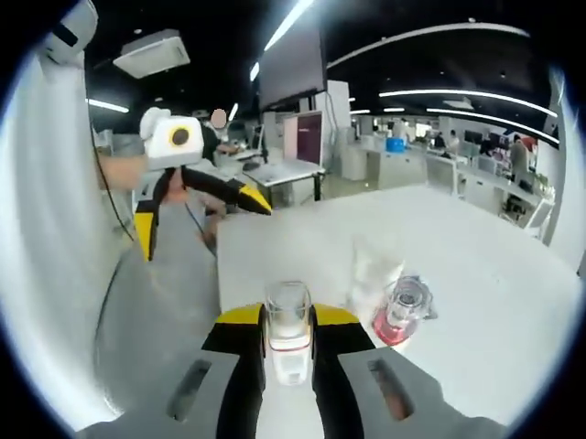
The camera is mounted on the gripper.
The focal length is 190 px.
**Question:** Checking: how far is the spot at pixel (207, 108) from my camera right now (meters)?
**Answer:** The scene depth at the spot at pixel (207, 108) is 3.97 m.

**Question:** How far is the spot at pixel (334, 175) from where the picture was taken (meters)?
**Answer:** The z-distance from the camera to the spot at pixel (334, 175) is 4.25 m.

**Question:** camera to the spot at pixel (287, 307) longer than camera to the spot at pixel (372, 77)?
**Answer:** No

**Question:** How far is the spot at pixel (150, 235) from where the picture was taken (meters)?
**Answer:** The camera sees the spot at pixel (150, 235) at a depth of 0.14 m.

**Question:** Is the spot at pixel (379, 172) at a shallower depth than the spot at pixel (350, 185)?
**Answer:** Yes

